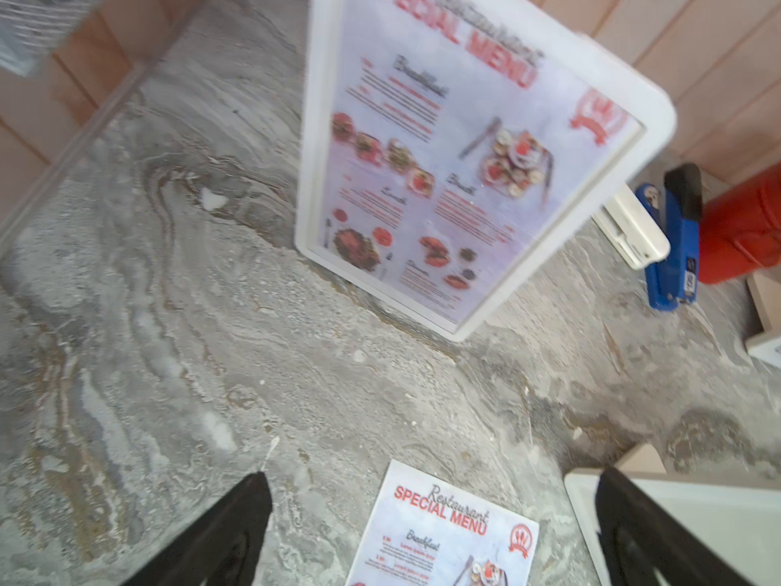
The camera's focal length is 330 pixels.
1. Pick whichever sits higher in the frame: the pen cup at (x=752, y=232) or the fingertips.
the pen cup at (x=752, y=232)
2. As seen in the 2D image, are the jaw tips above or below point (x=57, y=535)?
above
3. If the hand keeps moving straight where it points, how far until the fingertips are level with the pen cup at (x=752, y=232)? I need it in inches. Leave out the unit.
10.1
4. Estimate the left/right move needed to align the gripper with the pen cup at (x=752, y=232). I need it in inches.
right 12.5
